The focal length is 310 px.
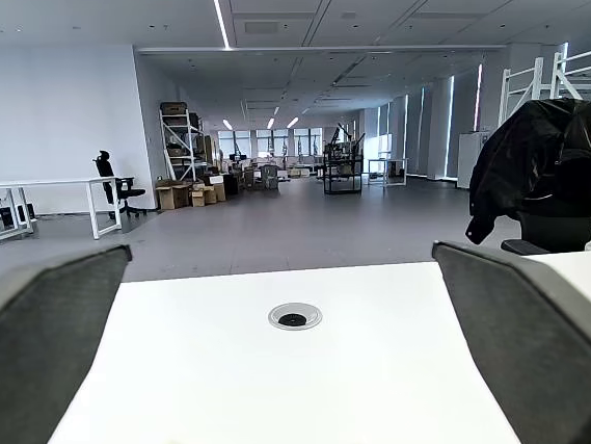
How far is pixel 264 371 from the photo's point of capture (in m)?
0.273

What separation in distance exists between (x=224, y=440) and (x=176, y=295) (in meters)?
0.278

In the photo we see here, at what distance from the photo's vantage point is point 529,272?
2.39 inches

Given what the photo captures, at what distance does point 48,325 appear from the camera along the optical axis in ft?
0.205

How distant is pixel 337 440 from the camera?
0.197m

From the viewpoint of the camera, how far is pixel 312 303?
40.6 centimetres

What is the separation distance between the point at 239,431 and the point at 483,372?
0.636ft

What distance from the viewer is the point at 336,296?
42.5 cm

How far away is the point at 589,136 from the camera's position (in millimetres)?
1100

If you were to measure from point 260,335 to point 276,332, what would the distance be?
0.061ft

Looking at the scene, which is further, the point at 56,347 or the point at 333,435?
the point at 333,435

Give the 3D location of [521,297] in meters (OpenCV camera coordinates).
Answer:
(0.045, 0.015, 0.060)

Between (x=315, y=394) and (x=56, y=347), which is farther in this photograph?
(x=315, y=394)

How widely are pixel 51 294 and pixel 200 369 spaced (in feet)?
0.817

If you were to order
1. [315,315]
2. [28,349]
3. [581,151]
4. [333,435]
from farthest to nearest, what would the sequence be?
[581,151] → [315,315] → [333,435] → [28,349]

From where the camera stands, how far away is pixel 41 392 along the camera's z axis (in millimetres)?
59

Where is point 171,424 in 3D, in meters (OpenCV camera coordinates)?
(-0.088, 0.144, 0.216)

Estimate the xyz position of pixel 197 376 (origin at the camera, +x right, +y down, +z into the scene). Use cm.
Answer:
(-8.6, 13.6, 26.9)

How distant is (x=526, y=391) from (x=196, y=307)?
0.397 m

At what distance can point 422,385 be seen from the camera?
24.6 centimetres

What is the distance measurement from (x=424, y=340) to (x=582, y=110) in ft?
4.389

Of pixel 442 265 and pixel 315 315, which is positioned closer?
pixel 442 265

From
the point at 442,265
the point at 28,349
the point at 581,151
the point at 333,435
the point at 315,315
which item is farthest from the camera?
the point at 581,151
